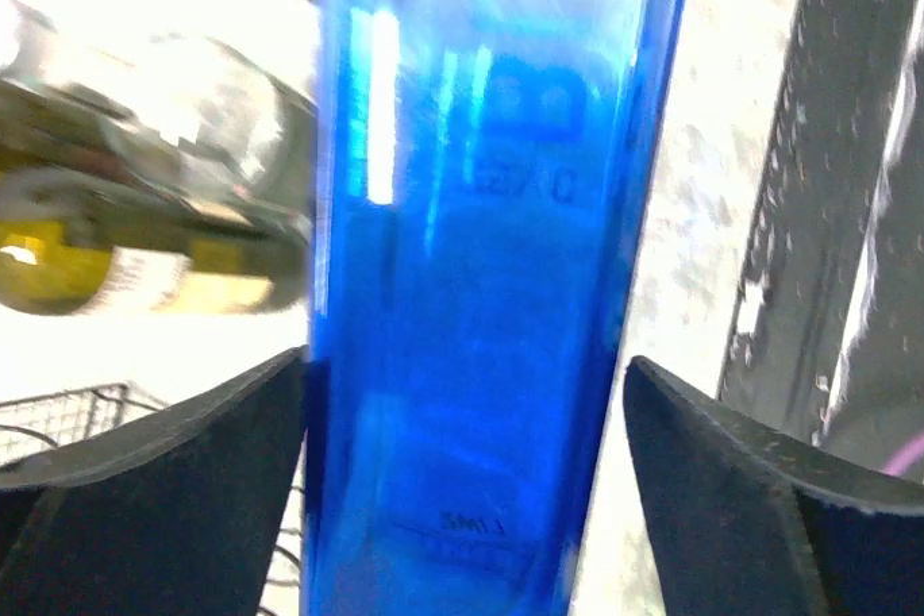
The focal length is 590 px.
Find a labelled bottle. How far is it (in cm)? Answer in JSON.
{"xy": [73, 245], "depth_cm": 26.9}
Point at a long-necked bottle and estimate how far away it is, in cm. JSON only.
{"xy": [495, 79], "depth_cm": 9.9}
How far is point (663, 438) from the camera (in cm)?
11.6
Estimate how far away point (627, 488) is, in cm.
38.9
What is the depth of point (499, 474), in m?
0.120
